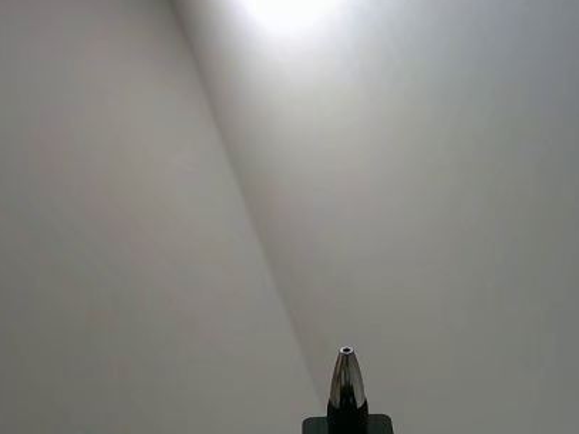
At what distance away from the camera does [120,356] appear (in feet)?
2.471

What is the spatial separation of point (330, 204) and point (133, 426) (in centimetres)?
41.1

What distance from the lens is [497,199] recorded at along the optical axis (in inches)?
22.36

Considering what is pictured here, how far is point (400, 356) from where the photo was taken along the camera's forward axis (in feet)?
2.454

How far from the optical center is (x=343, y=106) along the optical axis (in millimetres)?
766

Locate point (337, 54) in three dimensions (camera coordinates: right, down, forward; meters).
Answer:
(0.065, -0.213, 0.755)

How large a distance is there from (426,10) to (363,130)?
17.4cm

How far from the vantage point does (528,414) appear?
572 mm

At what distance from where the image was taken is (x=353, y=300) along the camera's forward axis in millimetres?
831

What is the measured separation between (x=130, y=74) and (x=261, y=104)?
0.687 feet

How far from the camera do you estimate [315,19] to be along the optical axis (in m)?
0.784

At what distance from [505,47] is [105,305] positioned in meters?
0.578

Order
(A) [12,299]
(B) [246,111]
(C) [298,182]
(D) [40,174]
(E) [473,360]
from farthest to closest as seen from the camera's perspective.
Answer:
(B) [246,111], (C) [298,182], (D) [40,174], (A) [12,299], (E) [473,360]

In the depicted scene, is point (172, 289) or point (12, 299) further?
point (172, 289)

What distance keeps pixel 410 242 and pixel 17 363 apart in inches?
19.47

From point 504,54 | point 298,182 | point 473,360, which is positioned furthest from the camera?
point 298,182

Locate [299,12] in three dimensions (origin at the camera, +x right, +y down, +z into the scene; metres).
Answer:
(0.016, -0.285, 0.810)

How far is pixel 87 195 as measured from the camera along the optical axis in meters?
0.791

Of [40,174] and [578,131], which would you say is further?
[40,174]

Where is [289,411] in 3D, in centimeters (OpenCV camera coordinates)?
(0.0, 31.5, 88.4)

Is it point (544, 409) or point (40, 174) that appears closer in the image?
point (544, 409)

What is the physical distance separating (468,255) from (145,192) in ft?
1.572

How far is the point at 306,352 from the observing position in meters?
0.987
